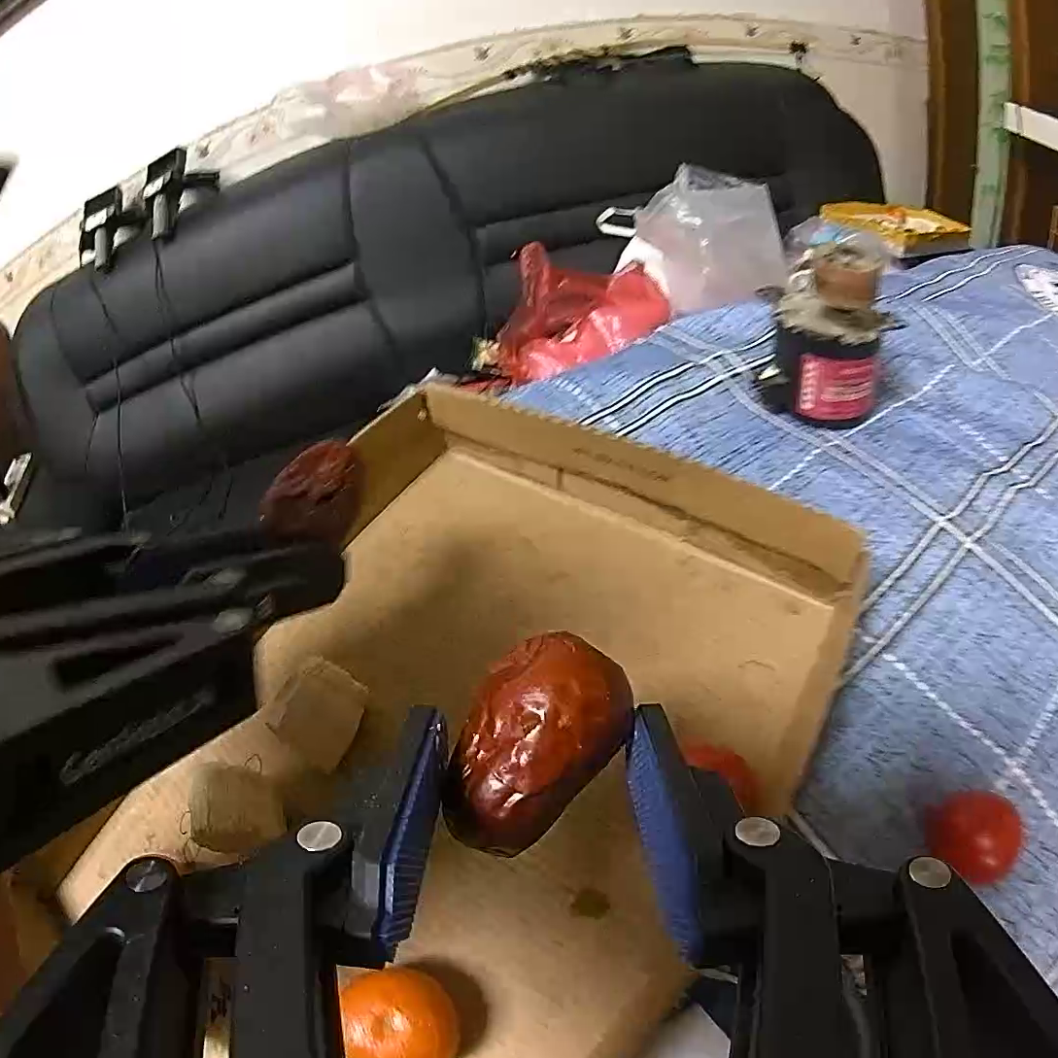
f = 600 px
1. Tell me the distance from the camera to the larger glossy red date at (x=535, y=739). Round it. Don't use digits.
Four inches
2. Length of the straight line joining the larger glossy red date at (x=535, y=739) and the dark jar at (x=828, y=361)? Round it. Don't use digits.
Nine inches
3. How wide is the larger glossy red date at (x=535, y=739) from the gripper's point of view? Round it. Don't use digits.
One inch
4. hey which is further back, the dark jar at (x=828, y=361) or the blue checked tablecloth at (x=1033, y=599)
The dark jar
